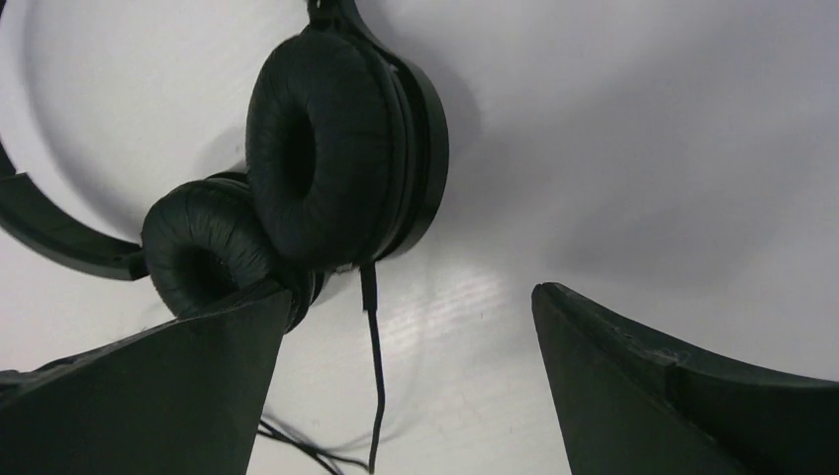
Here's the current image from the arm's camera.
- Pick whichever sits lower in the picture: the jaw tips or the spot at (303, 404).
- the spot at (303, 404)
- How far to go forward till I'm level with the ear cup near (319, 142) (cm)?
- 1.8 cm
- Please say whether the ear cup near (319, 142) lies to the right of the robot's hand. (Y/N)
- N
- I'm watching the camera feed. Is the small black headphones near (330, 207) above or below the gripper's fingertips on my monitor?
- above
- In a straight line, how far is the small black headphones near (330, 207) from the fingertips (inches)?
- 1.7 in
